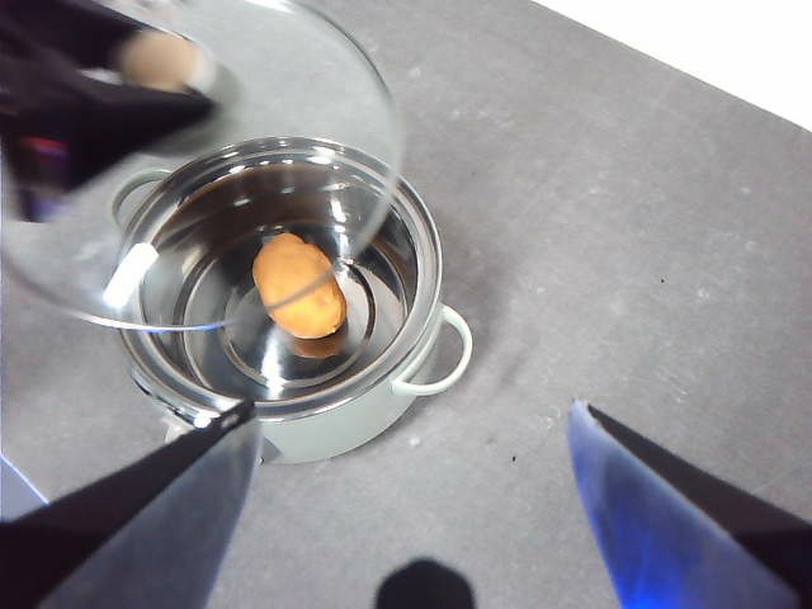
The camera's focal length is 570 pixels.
Looking down the gripper's axis, the fingertips are behind the orange-brown potato at pixel (301,286) by 299 millimeters.
Relative to the gripper, the orange-brown potato at pixel (301,286) is on the left.
